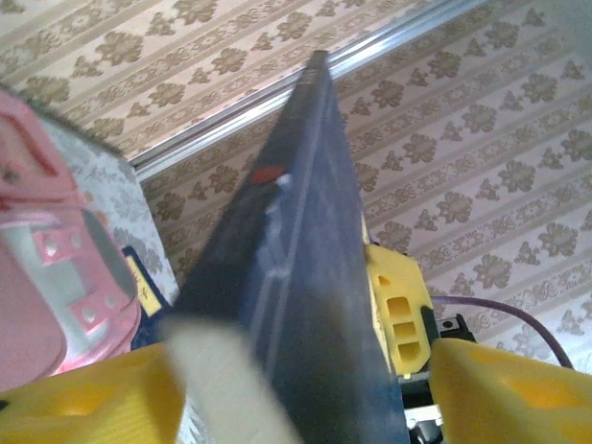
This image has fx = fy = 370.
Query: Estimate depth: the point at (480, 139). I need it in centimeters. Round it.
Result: 75
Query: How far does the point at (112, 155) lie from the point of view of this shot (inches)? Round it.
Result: 30
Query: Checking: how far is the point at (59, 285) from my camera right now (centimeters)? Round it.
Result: 27
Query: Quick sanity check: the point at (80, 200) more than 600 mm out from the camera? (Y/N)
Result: N.
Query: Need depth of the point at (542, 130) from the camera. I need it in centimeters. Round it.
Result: 73
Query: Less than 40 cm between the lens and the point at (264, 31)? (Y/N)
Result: N.
